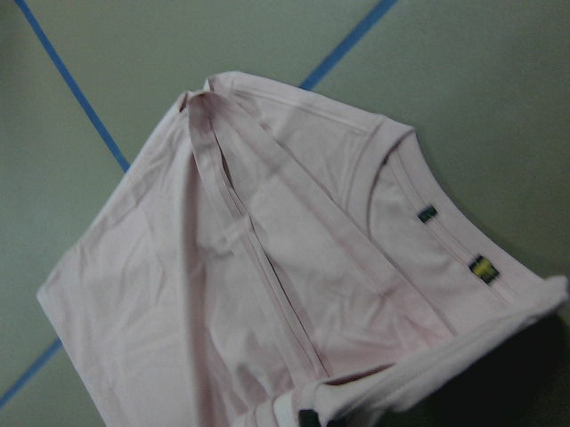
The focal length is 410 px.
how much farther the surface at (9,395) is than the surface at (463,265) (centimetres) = 20.3
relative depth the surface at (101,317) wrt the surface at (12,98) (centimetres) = -6.8
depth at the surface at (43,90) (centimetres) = 46.0
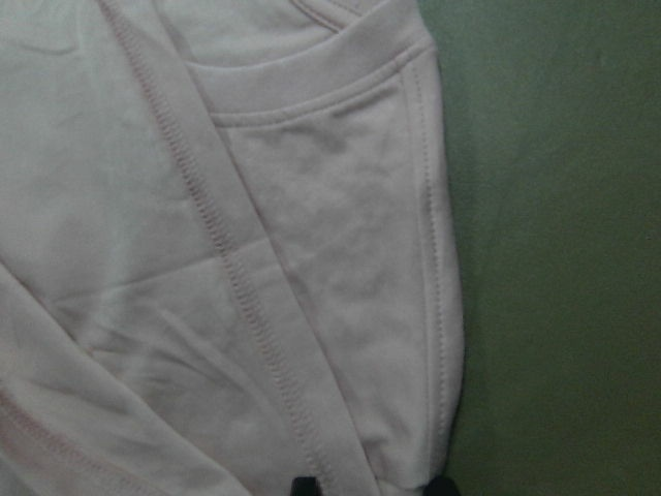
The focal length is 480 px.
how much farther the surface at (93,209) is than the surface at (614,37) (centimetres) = 3.5
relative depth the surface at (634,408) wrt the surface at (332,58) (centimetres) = -2.3
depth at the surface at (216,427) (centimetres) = 16.0
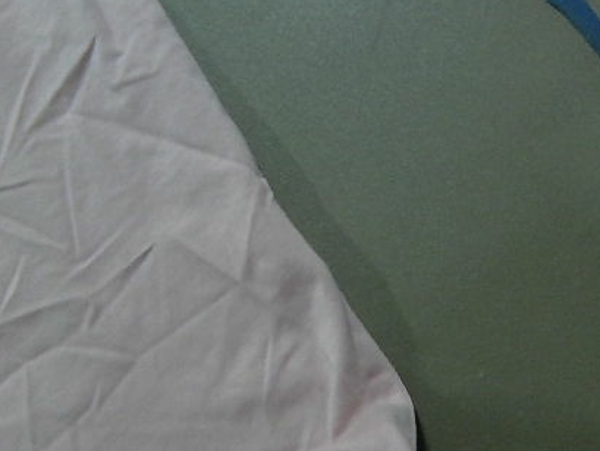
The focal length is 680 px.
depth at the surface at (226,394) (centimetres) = 21.3
